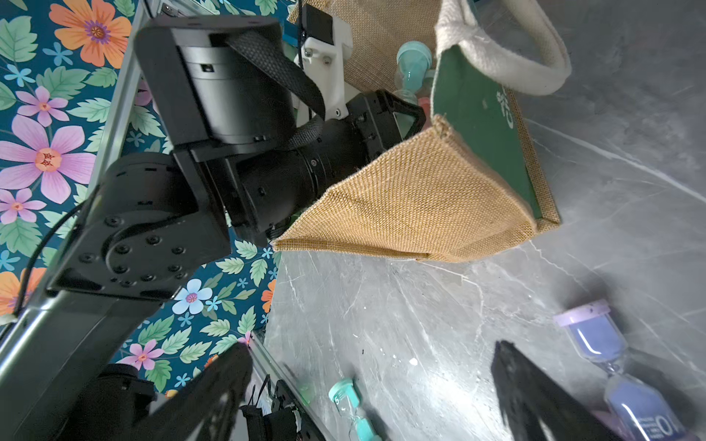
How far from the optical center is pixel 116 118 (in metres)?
0.49

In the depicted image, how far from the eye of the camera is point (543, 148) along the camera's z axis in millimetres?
289

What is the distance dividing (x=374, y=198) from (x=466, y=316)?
228 mm

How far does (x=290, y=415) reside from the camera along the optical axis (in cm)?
50.5

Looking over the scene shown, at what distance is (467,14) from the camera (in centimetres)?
11.7

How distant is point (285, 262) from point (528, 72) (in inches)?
25.81

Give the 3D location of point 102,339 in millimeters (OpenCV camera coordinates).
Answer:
(-156, 69, 147)

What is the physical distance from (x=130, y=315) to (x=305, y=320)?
0.46 m

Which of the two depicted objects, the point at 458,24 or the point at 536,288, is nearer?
the point at 458,24

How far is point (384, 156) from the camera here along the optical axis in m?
0.13

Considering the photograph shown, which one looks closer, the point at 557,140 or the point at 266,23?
the point at 266,23

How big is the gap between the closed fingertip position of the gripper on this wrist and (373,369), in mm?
363

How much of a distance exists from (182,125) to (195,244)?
0.200 feet

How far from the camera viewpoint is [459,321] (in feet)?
1.06

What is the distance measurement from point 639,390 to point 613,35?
31.9 cm

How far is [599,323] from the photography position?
206mm

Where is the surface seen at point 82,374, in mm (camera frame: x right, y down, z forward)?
(-175, 92, 153)

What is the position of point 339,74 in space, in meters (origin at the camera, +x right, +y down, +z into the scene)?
(-0.020, -0.111, 0.210)

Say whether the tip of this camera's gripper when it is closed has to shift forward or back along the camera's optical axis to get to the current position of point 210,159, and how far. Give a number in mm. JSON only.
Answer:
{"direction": "forward", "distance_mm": 34}

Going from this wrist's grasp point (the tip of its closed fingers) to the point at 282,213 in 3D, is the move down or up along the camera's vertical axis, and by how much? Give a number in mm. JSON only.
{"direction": "up", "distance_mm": 52}

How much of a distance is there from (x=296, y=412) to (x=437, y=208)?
1.768 ft

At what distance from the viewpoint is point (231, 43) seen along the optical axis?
0.11 metres

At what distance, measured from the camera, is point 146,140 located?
55.3cm

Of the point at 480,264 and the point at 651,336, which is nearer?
the point at 651,336

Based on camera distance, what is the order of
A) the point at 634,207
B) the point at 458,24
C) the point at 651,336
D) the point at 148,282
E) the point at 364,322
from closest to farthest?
the point at 458,24 → the point at 148,282 → the point at 651,336 → the point at 634,207 → the point at 364,322

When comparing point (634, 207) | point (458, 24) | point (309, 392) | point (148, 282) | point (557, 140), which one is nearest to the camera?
point (458, 24)

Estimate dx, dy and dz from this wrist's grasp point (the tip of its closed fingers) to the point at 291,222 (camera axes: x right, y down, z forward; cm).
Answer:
(-5.9, -4.5, 10.6)
